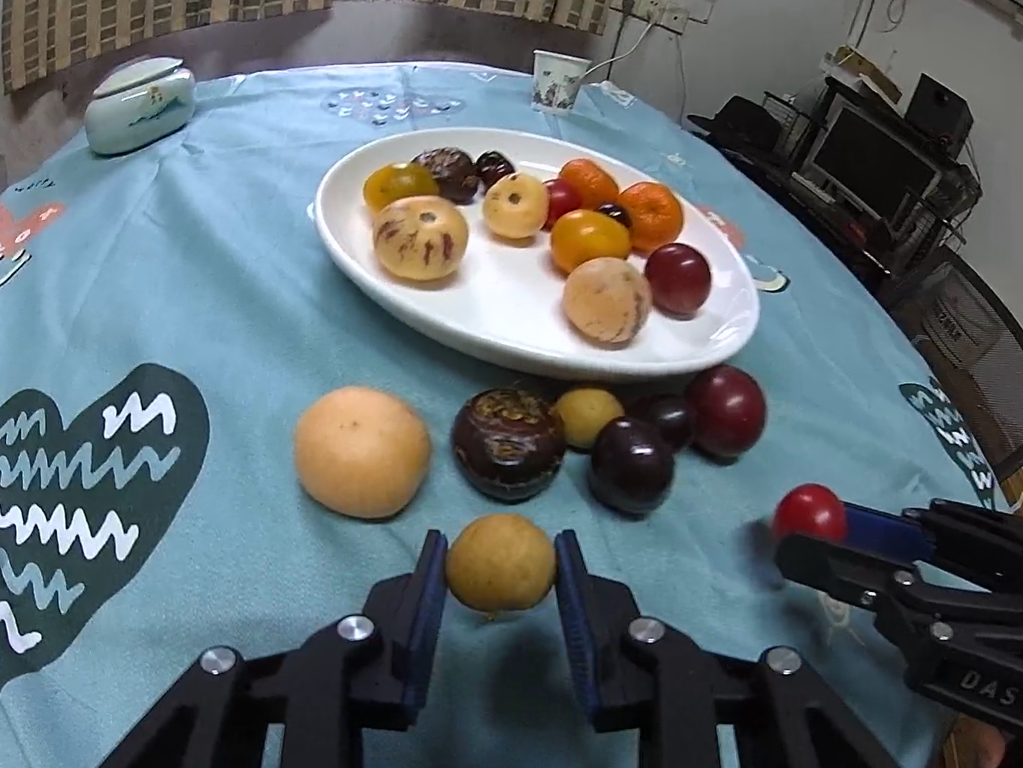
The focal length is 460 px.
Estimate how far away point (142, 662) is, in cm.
9.6
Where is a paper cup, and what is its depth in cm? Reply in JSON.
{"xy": [559, 81], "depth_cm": 44.9}
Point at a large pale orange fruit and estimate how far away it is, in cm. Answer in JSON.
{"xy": [362, 452], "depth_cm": 13.2}
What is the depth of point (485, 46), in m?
0.88
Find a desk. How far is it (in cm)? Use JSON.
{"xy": [214, 271], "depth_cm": 20.2}
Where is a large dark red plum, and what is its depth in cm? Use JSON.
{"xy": [726, 412], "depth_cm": 16.8}
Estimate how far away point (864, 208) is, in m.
0.98
